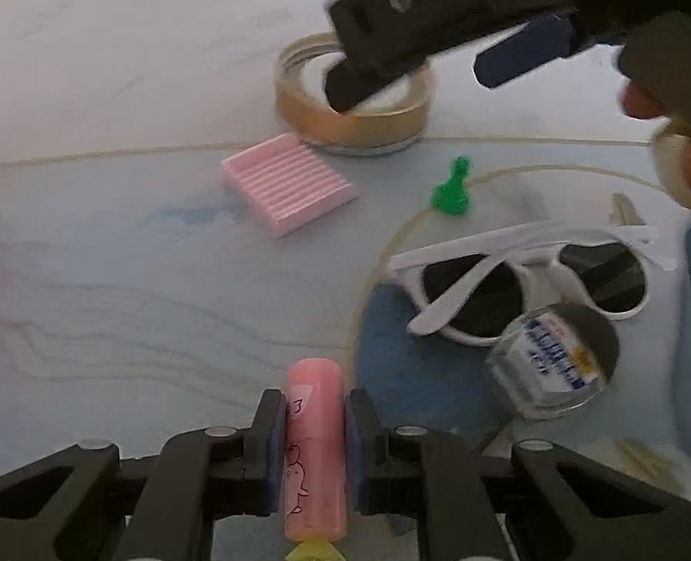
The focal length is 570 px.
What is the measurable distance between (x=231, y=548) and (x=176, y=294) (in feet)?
0.30

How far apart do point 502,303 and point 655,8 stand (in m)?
0.12

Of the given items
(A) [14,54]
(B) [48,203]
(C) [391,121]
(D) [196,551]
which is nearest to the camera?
(D) [196,551]

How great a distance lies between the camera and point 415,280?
0.20 metres

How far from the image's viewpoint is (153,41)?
1.003 ft

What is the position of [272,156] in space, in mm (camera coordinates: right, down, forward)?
(-32, -54, 246)

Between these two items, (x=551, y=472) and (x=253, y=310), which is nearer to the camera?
(x=551, y=472)

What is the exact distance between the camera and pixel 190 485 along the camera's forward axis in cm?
8.1

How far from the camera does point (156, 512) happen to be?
0.07 meters

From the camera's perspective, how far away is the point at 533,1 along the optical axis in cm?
12.1

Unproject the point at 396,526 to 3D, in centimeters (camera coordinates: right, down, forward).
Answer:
(1.5, 7.2, 15.7)

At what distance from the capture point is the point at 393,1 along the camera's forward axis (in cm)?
12.9

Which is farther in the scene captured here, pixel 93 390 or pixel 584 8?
pixel 93 390

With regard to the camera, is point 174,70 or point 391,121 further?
point 174,70

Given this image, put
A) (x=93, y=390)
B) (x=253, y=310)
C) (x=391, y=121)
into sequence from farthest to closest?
(x=391, y=121), (x=253, y=310), (x=93, y=390)

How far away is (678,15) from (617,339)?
0.12 metres

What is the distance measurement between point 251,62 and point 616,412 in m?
0.25

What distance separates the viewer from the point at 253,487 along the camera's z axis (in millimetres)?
93

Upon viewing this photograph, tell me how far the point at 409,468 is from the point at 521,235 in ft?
0.42

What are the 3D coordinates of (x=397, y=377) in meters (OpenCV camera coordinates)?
(0.017, 0.032, 0.189)

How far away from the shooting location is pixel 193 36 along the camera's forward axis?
1.021 feet

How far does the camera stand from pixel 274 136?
259 millimetres

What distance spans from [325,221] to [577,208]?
11.8 centimetres
